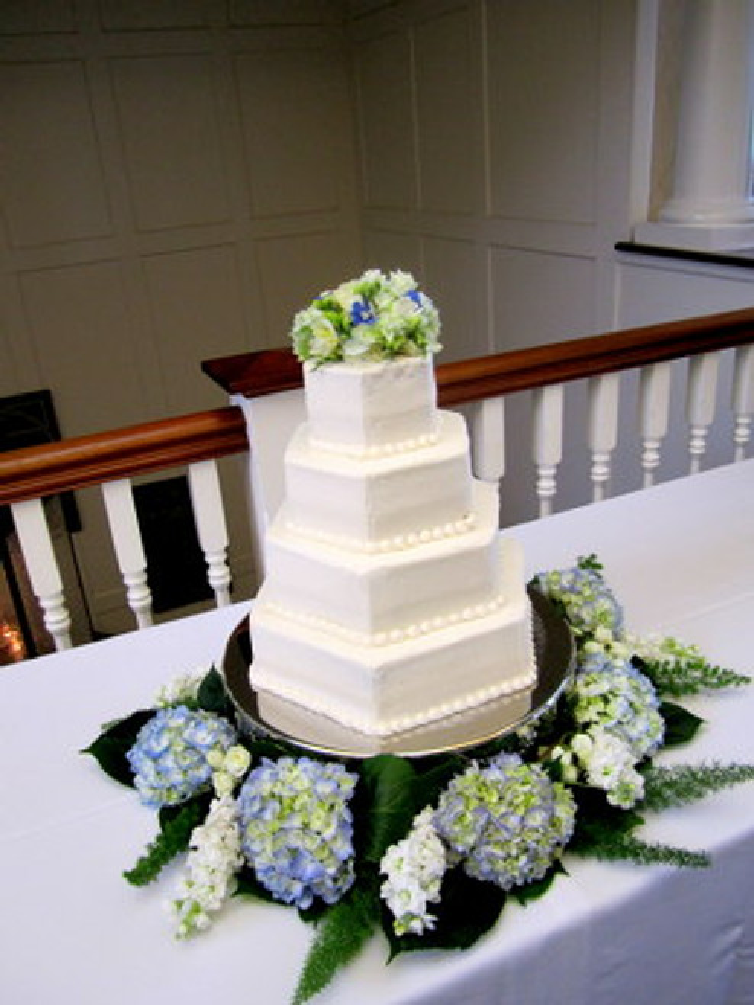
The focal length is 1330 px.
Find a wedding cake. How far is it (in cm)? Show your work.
Location: (383, 540)
Opposite edges: (365, 275), (402, 732)
Span in the image = sqrt((402 - 365)^2 + (732 - 275)^2) = 458 px
True span: about 57.4 cm
Depth = focal length * true span / span in the image = 1330 * 57.4 / 458 = 166.7 cm
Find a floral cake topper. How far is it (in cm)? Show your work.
Location: (368, 321)
Opposite edges: (292, 333), (437, 311)
Span in the image = sqrt((437 - 292)^2 + (333 - 311)^2) = 147 px
True span: about 17.6 cm
Depth = focal length * true span / span in the image = 1330 * 17.6 / 147 = 159.2 cm
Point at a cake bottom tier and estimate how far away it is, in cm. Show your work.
Location: (397, 671)
Opposite edges: (251, 674), (534, 665)
Span in the image = sqrt((534 - 251)^2 + (674 - 665)^2) = 283 px
True span: about 36.0 cm
Depth = focal length * true span / span in the image = 1330 * 36.0 / 283 = 169.2 cm
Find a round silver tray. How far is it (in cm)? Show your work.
Location: (415, 738)
Opposite edges: (238, 717), (565, 683)
Span in the image = sqrt((565 - 238)^2 + (717 - 683)^2) = 329 px
True span: about 42.1 cm
Depth = focal length * true span / span in the image = 1330 * 42.1 / 329 = 170.2 cm
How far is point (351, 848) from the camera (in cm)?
156.0
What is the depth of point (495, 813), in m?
1.551
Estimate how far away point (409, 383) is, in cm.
162.8
